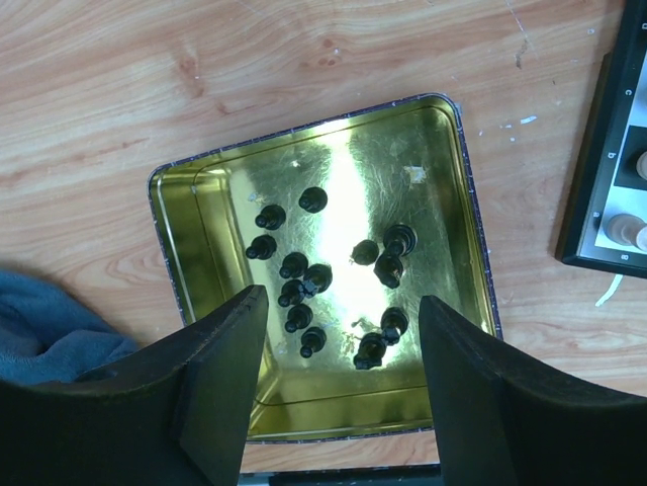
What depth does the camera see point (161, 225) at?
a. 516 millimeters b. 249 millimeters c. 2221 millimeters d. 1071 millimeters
b

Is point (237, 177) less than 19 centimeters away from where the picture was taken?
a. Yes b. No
b

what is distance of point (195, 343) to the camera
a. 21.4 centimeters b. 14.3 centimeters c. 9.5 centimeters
c

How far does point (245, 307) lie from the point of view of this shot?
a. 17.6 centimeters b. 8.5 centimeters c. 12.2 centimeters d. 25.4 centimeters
c

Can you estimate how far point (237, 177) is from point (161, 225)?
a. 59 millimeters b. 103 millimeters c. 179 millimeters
a

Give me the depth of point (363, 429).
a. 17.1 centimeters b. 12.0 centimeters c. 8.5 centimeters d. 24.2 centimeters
d

